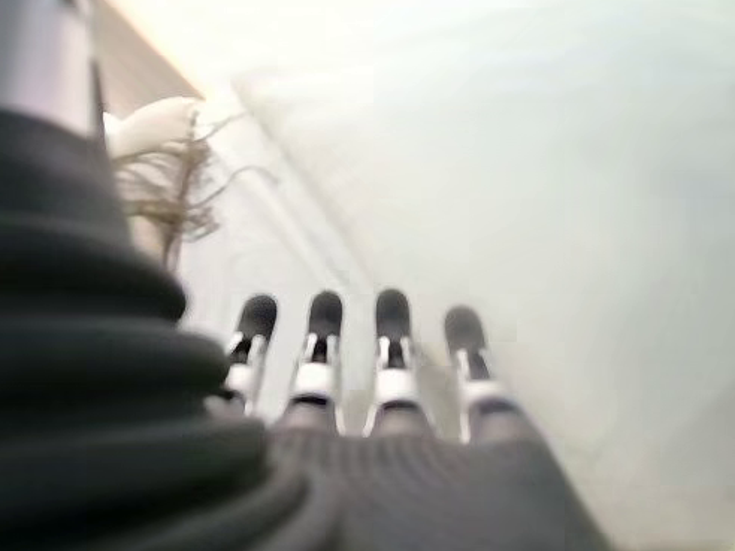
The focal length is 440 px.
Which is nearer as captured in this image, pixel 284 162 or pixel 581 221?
pixel 581 221

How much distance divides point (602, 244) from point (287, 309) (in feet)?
1.072

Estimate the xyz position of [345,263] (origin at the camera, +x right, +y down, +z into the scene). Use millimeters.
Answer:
(-26, -14, 511)

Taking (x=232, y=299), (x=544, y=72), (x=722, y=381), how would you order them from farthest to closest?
(x=232, y=299) > (x=544, y=72) > (x=722, y=381)

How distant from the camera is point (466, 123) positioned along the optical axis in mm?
447

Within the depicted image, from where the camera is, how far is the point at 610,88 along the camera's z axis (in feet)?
1.233

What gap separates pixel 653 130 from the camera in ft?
1.153

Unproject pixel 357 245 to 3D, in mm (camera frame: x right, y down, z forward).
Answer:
(-12, -34, 509)

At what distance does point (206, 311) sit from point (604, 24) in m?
0.556

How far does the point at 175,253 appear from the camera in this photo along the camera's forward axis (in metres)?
0.815

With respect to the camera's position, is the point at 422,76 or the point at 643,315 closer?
the point at 643,315

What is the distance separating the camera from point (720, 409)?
11.41 inches

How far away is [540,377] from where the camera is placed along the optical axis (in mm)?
346

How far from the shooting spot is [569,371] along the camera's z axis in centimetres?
33.4

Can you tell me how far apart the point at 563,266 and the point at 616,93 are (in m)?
0.148

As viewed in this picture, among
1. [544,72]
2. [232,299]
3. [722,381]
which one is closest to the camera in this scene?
[722,381]

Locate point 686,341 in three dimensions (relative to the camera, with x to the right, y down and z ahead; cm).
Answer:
(20.5, 4.2, 30.4)

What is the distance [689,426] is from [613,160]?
195 mm

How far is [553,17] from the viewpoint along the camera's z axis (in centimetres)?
41.7

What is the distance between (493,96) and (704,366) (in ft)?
0.926

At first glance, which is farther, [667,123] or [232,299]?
[232,299]

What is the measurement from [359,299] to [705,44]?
0.348 m

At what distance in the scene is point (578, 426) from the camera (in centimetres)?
32.9
